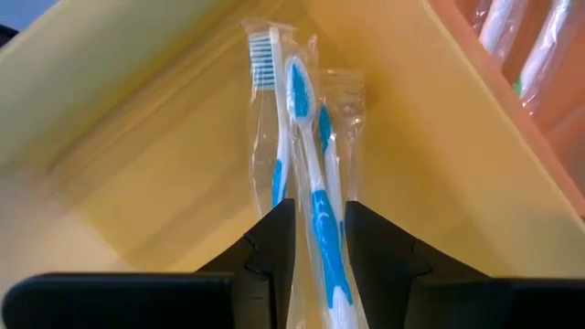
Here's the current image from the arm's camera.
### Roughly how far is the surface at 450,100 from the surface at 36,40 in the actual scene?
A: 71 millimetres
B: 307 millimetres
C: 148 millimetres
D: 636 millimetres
C

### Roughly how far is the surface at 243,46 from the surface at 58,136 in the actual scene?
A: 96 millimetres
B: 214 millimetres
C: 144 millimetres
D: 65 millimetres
A

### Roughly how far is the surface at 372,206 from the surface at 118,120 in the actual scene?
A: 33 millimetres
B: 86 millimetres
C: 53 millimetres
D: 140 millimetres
D

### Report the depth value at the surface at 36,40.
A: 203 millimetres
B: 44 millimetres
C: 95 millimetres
C

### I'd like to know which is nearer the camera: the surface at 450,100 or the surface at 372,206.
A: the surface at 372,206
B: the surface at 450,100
B

